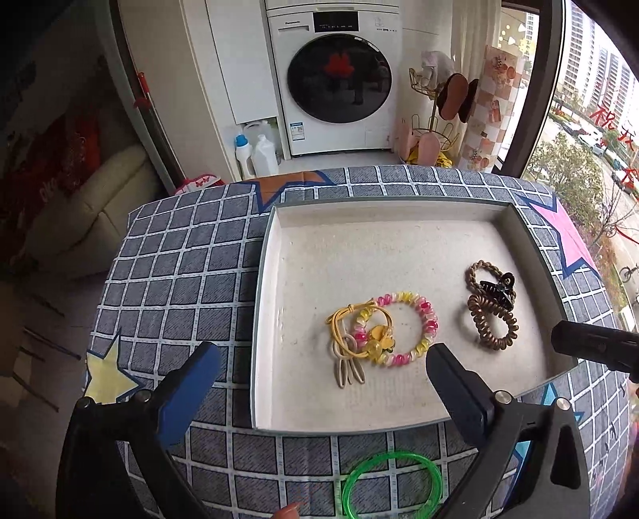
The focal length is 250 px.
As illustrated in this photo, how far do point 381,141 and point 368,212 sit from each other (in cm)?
119.5

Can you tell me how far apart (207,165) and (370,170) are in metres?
0.912

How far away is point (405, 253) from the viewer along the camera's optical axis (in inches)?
9.37

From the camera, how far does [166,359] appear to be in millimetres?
198

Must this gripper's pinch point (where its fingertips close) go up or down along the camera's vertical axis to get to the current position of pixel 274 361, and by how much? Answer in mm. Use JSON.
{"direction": "down", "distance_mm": 38}

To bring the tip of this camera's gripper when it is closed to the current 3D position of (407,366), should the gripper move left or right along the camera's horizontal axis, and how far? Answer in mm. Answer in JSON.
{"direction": "right", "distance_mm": 68}

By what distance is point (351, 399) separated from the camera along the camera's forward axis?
0.559 ft

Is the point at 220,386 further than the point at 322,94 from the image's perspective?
No

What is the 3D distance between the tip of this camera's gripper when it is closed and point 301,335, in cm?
7.5

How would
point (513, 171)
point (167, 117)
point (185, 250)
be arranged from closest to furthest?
point (185, 250)
point (167, 117)
point (513, 171)

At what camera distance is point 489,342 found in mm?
171

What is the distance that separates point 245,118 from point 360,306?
1.283 meters

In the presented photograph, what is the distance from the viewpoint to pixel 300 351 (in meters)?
0.194

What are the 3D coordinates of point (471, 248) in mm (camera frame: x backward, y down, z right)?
(-235, -27, 164)

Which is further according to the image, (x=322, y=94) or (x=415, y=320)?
(x=322, y=94)

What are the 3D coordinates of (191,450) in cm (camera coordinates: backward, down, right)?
(-14.9, 15.4, -11.3)

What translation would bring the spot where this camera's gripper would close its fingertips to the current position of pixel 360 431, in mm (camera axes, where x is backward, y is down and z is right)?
(-3, 67, 25)

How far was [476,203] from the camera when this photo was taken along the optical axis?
0.780ft

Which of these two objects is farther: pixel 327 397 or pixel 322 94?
pixel 322 94

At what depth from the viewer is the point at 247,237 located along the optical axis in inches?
10.60

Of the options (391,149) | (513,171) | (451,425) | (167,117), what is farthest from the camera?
(391,149)

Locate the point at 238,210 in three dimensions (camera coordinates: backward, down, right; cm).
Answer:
(-29.6, -8.0, -10.7)

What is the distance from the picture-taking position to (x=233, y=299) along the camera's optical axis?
22.9 centimetres

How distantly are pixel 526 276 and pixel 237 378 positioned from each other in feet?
1.036

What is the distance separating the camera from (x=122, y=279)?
253 millimetres

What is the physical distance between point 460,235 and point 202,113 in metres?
0.982

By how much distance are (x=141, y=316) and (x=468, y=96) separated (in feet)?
3.999
